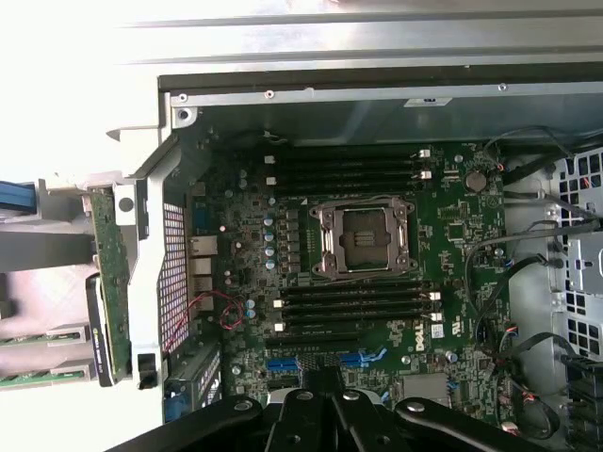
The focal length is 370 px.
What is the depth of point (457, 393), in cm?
36.1
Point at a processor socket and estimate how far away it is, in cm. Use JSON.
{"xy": [365, 231], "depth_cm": 36.1}
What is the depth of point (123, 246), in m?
0.335
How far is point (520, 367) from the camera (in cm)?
37.4
